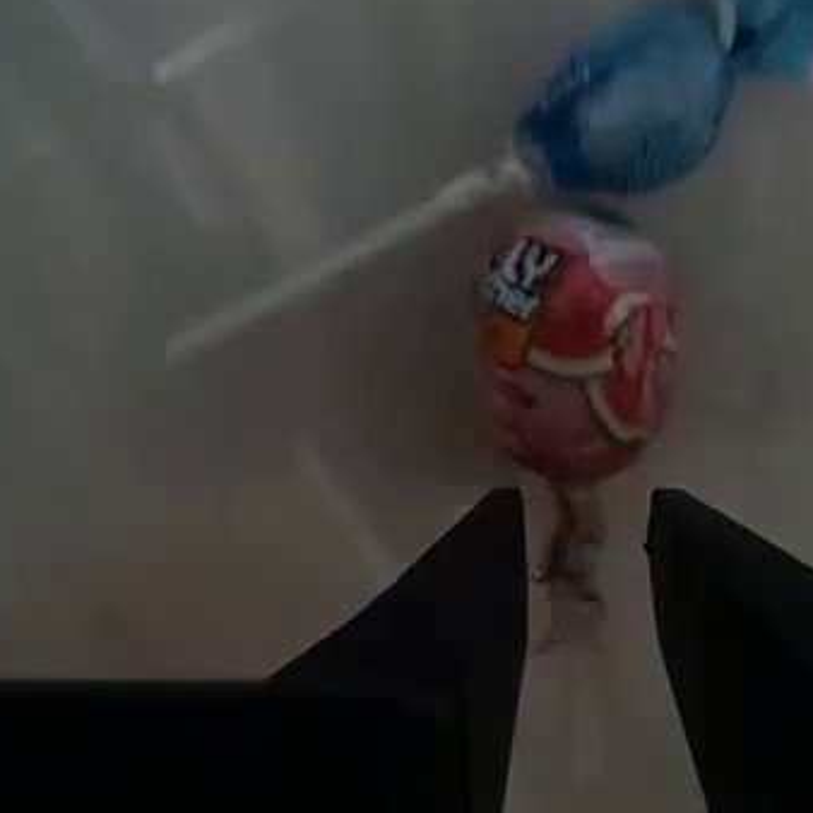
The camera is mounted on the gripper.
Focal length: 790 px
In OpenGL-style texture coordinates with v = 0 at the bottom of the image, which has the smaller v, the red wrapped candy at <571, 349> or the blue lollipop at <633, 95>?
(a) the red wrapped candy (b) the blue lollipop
a

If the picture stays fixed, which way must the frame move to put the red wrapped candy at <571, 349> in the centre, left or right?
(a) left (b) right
b

